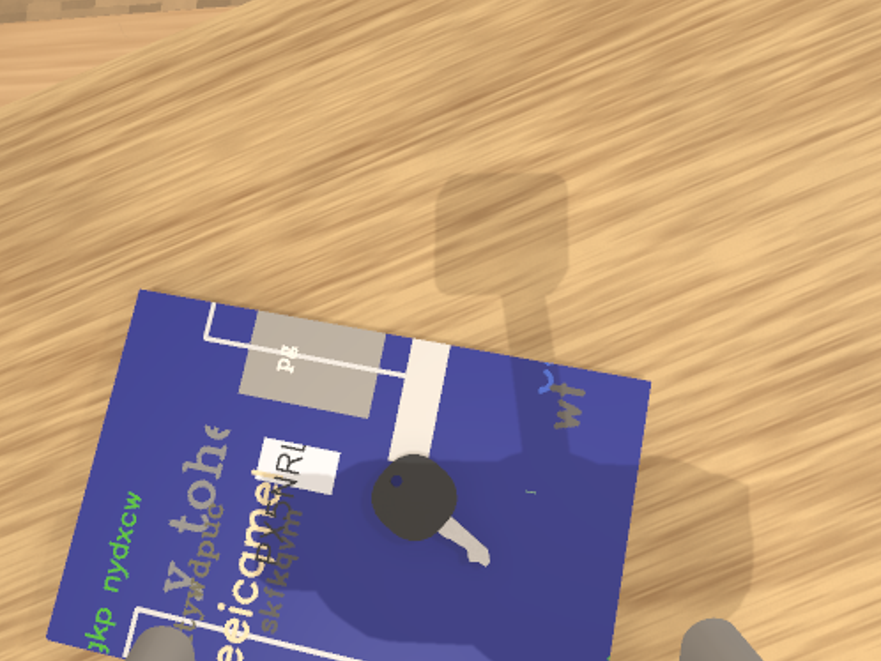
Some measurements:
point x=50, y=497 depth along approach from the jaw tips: 10.1 cm
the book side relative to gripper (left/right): left
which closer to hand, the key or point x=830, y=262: the key
